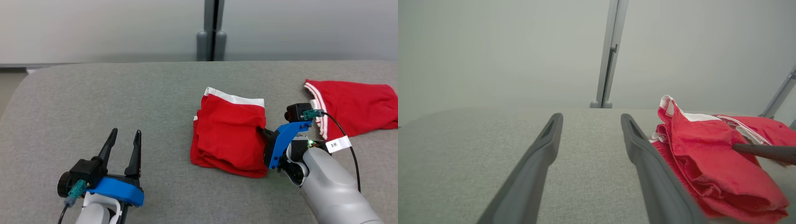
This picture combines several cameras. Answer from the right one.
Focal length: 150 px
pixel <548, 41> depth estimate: 61.1cm.
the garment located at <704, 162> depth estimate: 20.9cm.
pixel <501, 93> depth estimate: 69.7cm.
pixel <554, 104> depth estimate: 75.5cm.
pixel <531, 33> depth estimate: 58.8cm.
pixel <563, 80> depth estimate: 70.1cm.
